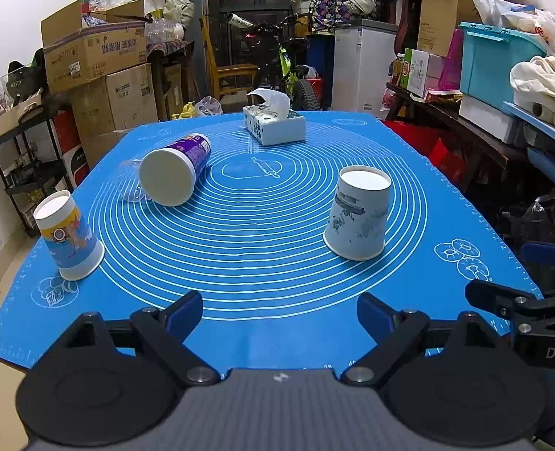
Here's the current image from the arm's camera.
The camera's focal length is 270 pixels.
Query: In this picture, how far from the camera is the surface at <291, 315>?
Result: About 0.223 metres.
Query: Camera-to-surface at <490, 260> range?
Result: Close to 0.258 metres.
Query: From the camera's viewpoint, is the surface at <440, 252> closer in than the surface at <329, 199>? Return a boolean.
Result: True
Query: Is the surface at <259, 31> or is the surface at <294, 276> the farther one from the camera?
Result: Probably the surface at <259, 31>.
